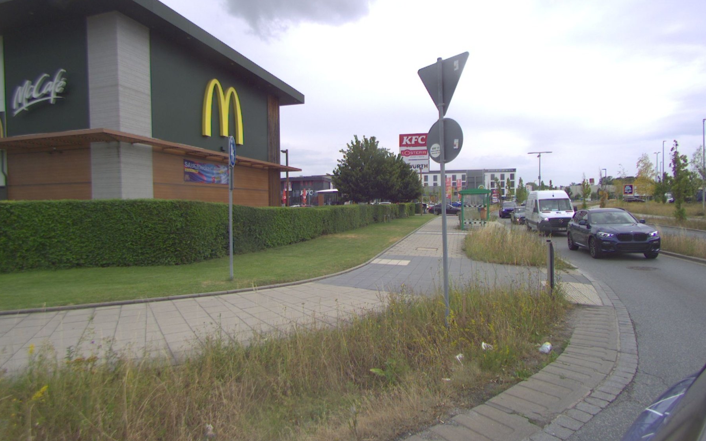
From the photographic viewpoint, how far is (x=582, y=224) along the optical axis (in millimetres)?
15427

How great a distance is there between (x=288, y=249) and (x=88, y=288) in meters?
7.05

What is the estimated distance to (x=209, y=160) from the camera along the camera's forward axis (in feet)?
65.2

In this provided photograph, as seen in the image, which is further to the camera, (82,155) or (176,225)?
(82,155)

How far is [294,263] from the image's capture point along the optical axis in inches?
410

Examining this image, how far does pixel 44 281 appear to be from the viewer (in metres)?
7.99

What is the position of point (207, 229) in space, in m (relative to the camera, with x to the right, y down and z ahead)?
(-4.18, 0.26, 11.18)

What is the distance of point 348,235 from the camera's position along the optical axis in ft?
61.6

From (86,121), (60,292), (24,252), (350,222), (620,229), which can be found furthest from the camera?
(350,222)

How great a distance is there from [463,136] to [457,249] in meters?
9.85

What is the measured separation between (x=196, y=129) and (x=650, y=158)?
56526 mm

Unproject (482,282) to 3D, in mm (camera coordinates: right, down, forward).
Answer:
(2827, 1311, 8668)

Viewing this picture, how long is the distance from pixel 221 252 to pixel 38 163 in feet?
34.8

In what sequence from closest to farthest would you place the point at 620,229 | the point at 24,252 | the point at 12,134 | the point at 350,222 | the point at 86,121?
the point at 24,252 < the point at 620,229 < the point at 86,121 < the point at 12,134 < the point at 350,222

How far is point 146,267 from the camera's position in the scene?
31.9 feet

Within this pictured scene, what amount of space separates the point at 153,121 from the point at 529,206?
2329 centimetres

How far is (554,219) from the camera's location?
874 inches

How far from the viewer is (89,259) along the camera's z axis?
956 centimetres

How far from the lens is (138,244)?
32.6ft

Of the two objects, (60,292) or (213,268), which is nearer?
(60,292)

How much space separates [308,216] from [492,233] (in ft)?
24.7

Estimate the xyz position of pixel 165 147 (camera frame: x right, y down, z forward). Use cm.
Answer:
(-820, -308, 1683)
